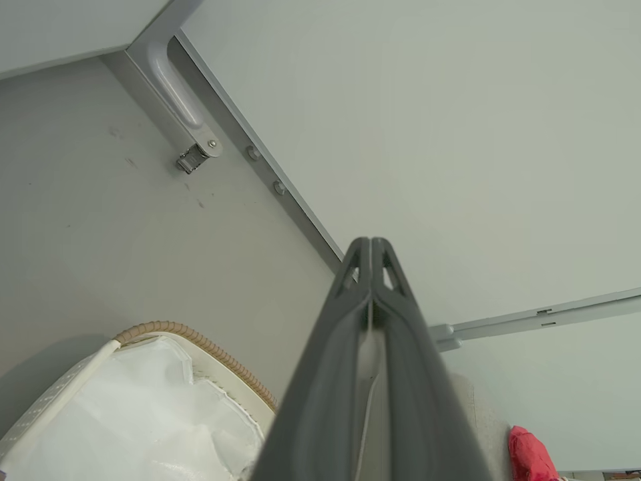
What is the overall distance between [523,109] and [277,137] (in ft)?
1.536

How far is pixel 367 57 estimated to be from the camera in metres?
0.534

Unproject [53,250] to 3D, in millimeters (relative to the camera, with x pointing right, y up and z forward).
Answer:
(-336, -12, 440)

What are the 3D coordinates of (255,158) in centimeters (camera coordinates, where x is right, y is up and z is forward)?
(-15.3, 19.7, 79.3)

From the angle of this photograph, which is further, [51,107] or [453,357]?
[453,357]

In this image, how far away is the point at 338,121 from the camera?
62.2 cm

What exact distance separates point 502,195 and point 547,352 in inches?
21.57

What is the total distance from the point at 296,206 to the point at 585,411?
1151mm

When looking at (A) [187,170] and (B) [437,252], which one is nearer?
(A) [187,170]

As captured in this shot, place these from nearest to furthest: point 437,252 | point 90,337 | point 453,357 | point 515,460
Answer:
point 90,337
point 515,460
point 437,252
point 453,357

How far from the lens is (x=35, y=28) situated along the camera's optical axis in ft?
1.092

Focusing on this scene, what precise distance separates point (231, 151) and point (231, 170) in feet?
0.157

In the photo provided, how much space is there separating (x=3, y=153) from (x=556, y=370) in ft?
4.200

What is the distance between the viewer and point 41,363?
1.307 feet

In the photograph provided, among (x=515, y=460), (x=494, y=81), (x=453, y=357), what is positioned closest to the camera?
(x=494, y=81)

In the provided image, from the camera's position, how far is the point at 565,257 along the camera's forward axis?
0.656 meters

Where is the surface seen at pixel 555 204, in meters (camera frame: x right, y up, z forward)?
(0.470, 0.071, 0.589)

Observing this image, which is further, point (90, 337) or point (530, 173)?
point (530, 173)

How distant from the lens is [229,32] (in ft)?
1.896

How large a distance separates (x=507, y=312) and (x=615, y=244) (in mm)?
302

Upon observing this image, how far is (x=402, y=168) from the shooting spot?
2.099ft

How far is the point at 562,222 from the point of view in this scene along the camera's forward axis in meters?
0.607

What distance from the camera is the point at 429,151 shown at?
604 mm
